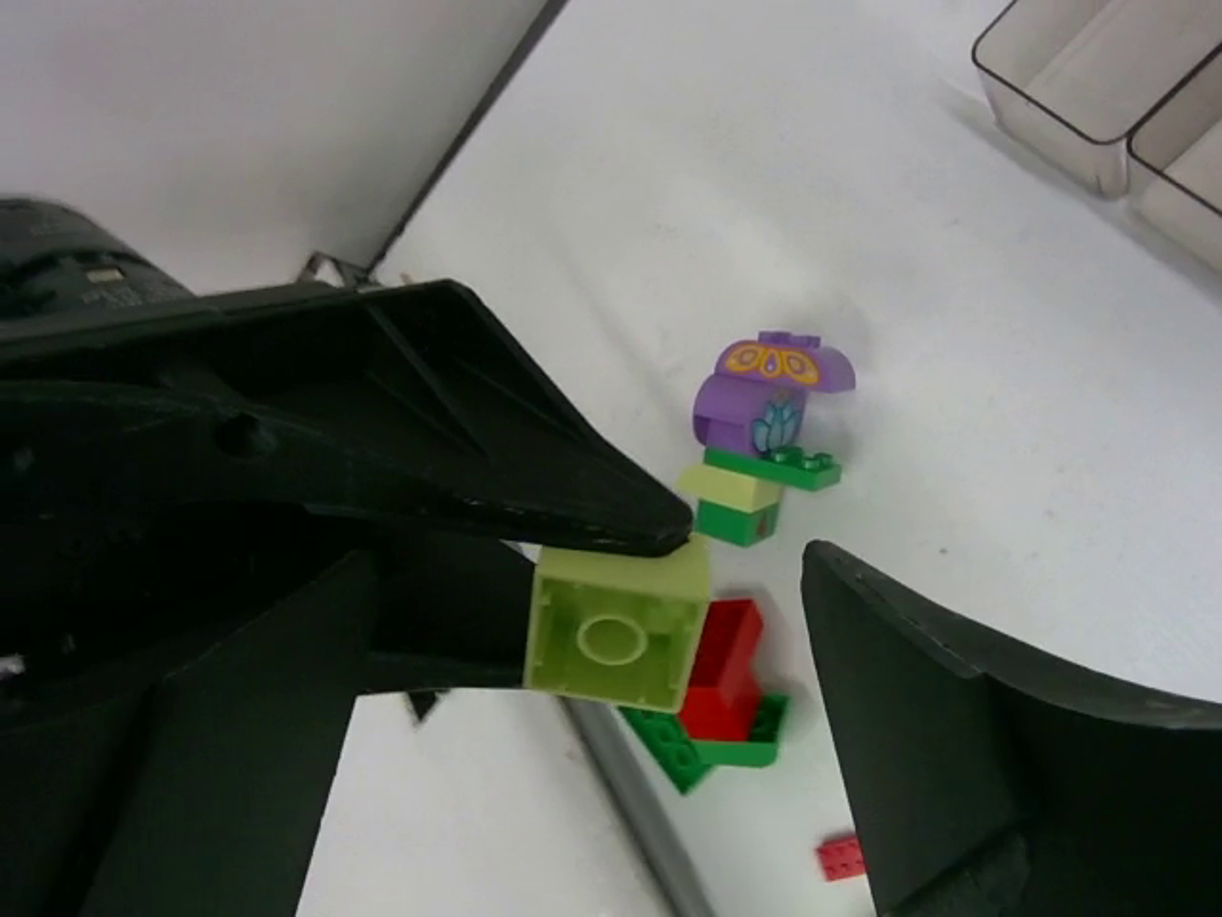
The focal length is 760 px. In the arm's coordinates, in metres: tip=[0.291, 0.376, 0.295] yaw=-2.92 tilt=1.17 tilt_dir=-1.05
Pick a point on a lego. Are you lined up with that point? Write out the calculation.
Lego: at (617, 621)
Spot straight below the gripper: (588, 561)
Error right in the picture ≈ 0.008 m
Error up in the picture ≈ -0.011 m
Picture right, in the arm's axes = (cos(yaw), sin(yaw)) = (cos(-2.92), sin(-2.92)) = (-0.976, -0.220)
Picture up, in the arm's axes = (-sin(yaw), cos(yaw)) = (0.220, -0.976)
Move = error right × picture right + error up × picture up = 0.008 × (-0.976, -0.220) + (-0.011) × (0.220, -0.976) = (-0.010, 0.009) m
Target = tip + move = (0.291, 0.376) + (-0.010, 0.009) = (0.281, 0.385) m
Distance to move = √((-0.010)² + 0.009²) = 0.013 m
Lined up (within 0.02 m)? 0.013 < 0.02, so yes
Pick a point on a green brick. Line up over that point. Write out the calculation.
Green brick: at (757, 753)
Spot straight below the gripper: (588, 561)
Error right in the picture ≈ -0.078 m (as if seen from straight overhead; perspective puts the point's pixel right of the landing spot)
Error up in the picture ≈ -0.078 m
Picture right, in the arm's axes = (cos(yaw), sin(yaw)) = (cos(-2.92), sin(-2.92)) = (-0.976, -0.220)
Picture up, in the arm's axes = (-sin(yaw), cos(yaw)) = (0.220, -0.976)
Move = error right × picture right + error up × picture up = -0.078 × (-0.976, -0.220) + (-0.078) × (0.220, -0.976) = (0.059, 0.093) m
Target = tip + move = (0.291, 0.376) + (0.059, 0.093) = (0.350, 0.469) m
Distance to move = √(0.059² + 0.093²) = 0.110 m
Lined up already (within 0.02 m)? 0.110 ≥ 0.02, so no
